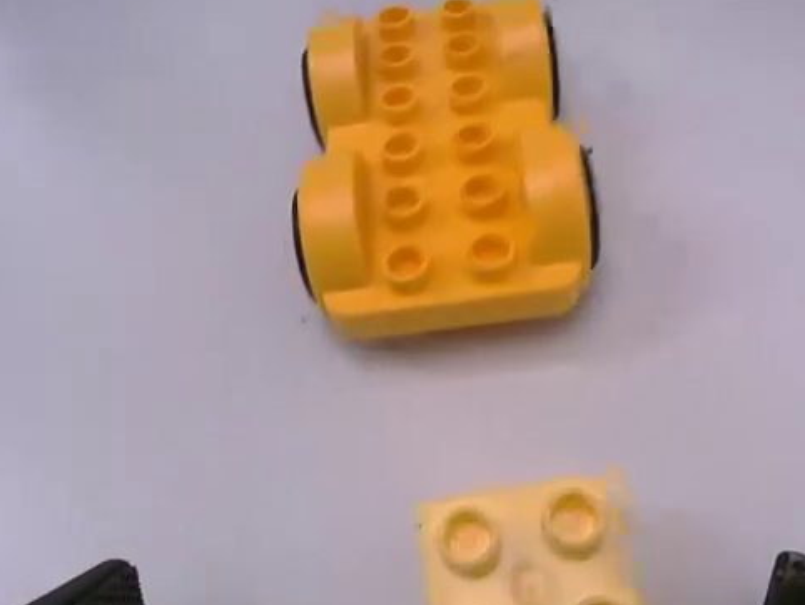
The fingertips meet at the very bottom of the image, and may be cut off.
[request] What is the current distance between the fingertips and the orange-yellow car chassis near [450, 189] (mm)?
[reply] 80 millimetres away.
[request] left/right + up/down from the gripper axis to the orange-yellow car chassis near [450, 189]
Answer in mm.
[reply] Shift 1 millimetre left and 44 millimetres up.
